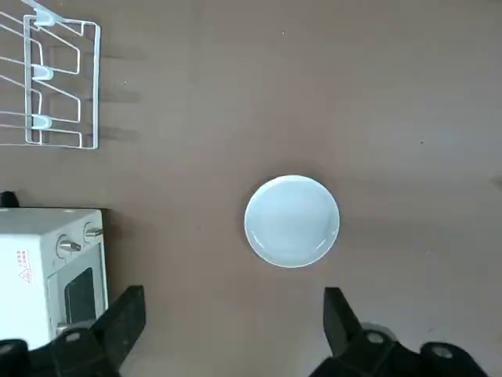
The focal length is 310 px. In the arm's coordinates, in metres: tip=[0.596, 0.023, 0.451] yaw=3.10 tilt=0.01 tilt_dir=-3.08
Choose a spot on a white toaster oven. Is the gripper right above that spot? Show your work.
White toaster oven: at (52, 275)
Where the gripper would land: (250, 189)
Offset right in the picture ≈ -0.285 m
Offset up in the picture ≈ -0.101 m
Picture right, in the arm's axes = (cos(yaw), sin(yaw)) = (cos(3.10), sin(3.10)) = (-0.999, 0.042)
Picture up, in the arm's axes = (-sin(yaw), cos(yaw)) = (-0.042, -0.999)
Move = offset right * picture right + offset up * picture up = -0.285 * (-0.999, 0.042) + (-0.101) * (-0.042, -0.999) = (0.289, 0.089) m
New position = tip + move = (0.596, 0.023) + (0.289, 0.089) = (0.885, 0.112) m
Distance to move = sqrt(0.289^2 + 0.089^2) = 0.302 m
Lined up (within 0.02 m)? 0.302 >= 0.02, so no
